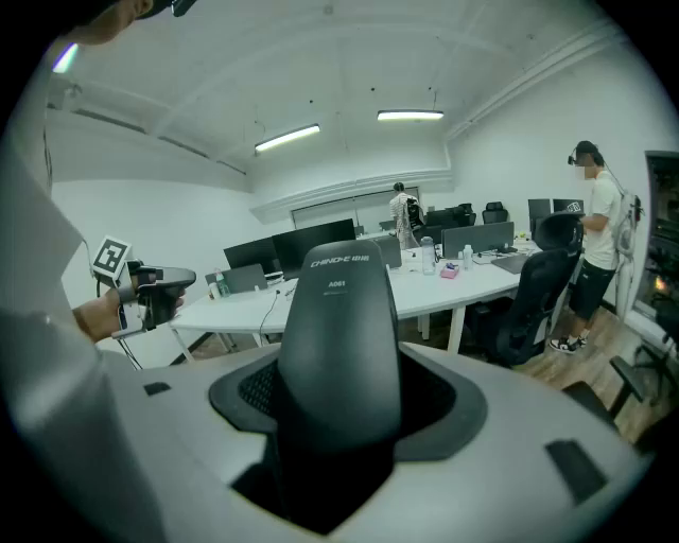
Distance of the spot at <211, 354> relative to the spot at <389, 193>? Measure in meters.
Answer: 5.031m
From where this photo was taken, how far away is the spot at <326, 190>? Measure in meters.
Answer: 3.598m
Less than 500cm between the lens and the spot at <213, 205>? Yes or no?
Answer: yes
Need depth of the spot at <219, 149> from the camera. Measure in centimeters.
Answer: 239.9cm
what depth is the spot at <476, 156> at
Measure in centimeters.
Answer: 234.9cm
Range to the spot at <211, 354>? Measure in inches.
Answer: 68.4in
